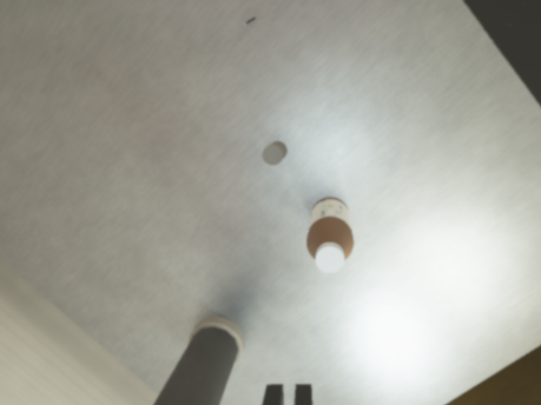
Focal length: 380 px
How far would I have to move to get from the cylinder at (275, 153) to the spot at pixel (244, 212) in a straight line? about 4.7 inches
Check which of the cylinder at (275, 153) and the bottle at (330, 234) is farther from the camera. the cylinder
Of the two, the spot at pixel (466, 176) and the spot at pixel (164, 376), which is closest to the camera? the spot at pixel (466, 176)
